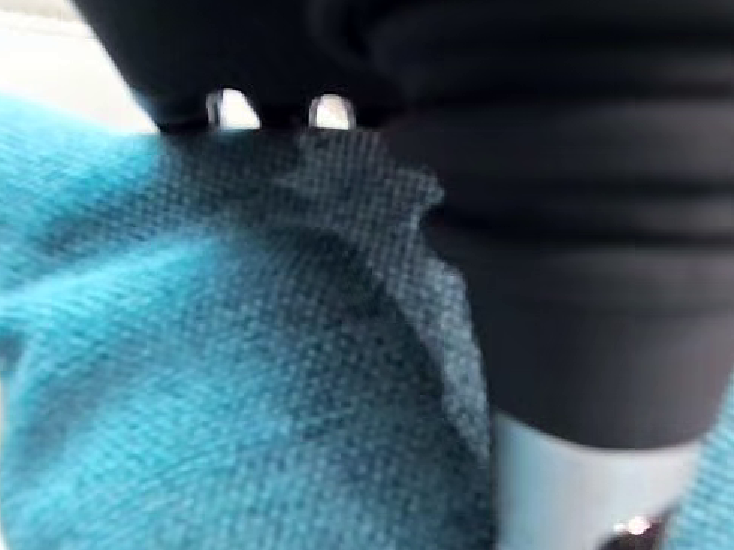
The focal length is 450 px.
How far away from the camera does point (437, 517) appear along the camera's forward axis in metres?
0.08

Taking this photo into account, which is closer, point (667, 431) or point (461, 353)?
point (667, 431)

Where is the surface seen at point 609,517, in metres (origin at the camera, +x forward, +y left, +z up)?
(0.062, -0.034, -0.034)

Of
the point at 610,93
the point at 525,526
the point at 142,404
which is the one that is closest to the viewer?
the point at 610,93

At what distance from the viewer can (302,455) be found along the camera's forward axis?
0.282 ft

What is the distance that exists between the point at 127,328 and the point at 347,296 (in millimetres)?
47

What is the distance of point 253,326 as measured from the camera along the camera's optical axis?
0.10 meters

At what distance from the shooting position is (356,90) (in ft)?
0.27

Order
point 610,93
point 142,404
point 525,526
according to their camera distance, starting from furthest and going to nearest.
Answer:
point 142,404
point 525,526
point 610,93

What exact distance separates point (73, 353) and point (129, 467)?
27 mm

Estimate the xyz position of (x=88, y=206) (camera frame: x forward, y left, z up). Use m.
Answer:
(0.105, 0.064, 0.015)

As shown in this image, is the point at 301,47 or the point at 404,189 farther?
the point at 404,189

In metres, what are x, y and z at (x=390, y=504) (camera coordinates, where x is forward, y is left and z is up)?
(0.084, -0.005, -0.044)

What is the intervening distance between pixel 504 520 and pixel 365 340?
0.04 meters

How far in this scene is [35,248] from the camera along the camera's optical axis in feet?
0.34

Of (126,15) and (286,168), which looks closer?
(126,15)

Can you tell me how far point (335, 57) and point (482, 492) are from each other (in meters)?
0.08

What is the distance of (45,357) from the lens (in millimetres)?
95

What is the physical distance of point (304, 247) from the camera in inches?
4.00

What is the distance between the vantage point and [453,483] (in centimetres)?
8.7

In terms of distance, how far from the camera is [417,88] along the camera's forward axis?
2.24 inches

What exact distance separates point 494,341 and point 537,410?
0.036 ft

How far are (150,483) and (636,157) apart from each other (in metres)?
0.09
